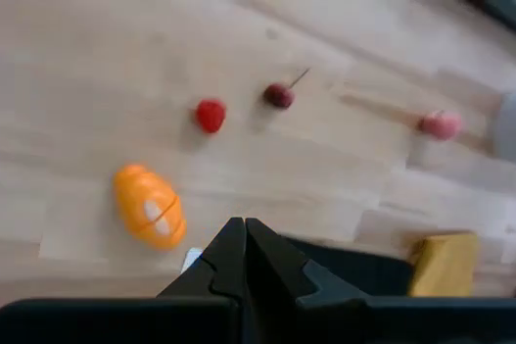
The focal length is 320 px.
Q: Quick check: width of the pink berry at (439,125)? Answer in m. No need to be exact. Answer in a sentence.
A: From the image, the width of the pink berry at (439,125) is estimated at 0.03 m.
Q: distance camera the orange produce at (150,204)
Answer in m. No need to be exact. Answer in a sentence.
A: From the lens, the orange produce at (150,204) is about 0.22 m away.
Q: Depth-wise, which is further back, the pink berry at (439,125) or the dark cherry at (278,95)? Answer in a sentence.
A: Measured from the camera, the farther of the pink berry at (439,125) and the dark cherry at (278,95) is the pink berry.
